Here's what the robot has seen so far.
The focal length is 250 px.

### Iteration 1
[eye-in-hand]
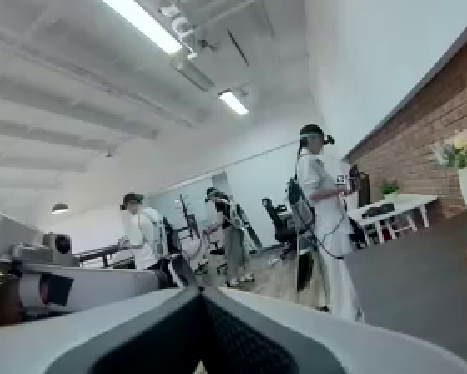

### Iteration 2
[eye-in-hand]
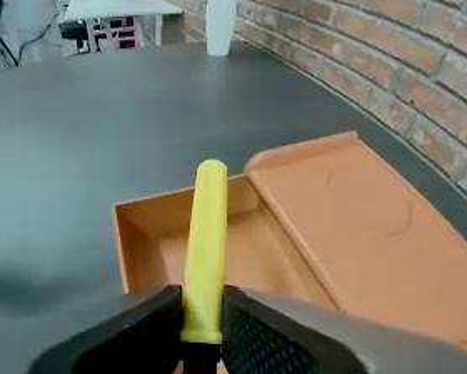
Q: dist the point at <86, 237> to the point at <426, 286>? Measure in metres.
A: About 0.29 meters apart.
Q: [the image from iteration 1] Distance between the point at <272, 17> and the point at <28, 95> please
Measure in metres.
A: About 3.37 meters.
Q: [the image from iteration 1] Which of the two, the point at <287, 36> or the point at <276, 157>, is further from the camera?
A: That would be the point at <276, 157>.
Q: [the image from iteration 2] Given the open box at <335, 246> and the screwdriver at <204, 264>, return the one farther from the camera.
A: The open box is the more distant one.
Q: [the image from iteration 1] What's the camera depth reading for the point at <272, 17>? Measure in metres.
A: Roughly 2.58 meters.
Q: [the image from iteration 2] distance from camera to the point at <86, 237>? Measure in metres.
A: Approximately 0.22 meters.
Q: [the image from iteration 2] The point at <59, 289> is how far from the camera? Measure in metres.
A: It's roughly 0.18 meters from the lens.
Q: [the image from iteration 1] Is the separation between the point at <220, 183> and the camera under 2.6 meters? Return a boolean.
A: False
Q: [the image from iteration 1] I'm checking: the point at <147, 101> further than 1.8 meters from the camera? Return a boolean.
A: True
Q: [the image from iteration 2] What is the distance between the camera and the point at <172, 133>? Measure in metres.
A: It's 0.35 meters away.
